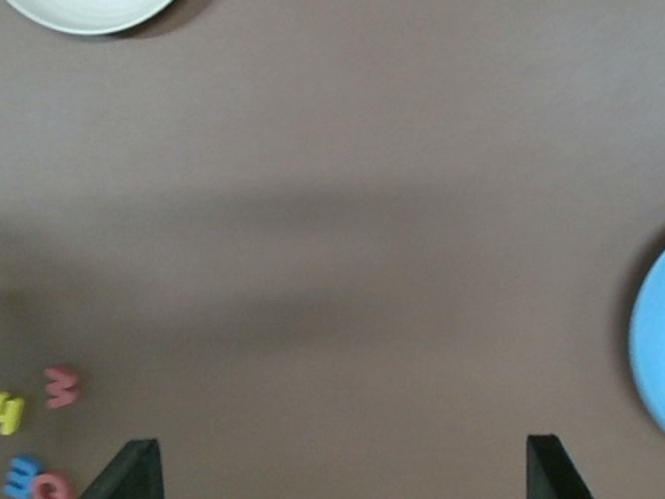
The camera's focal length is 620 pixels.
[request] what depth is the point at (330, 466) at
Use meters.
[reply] Roughly 0.506 m.
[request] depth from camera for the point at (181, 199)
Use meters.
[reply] About 0.496 m from the camera.
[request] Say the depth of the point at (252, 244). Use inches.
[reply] 19.2 in from the camera.
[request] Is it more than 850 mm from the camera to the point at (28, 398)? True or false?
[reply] False
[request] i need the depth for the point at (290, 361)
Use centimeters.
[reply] Estimated at 49.8 cm.
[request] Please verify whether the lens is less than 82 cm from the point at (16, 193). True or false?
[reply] True
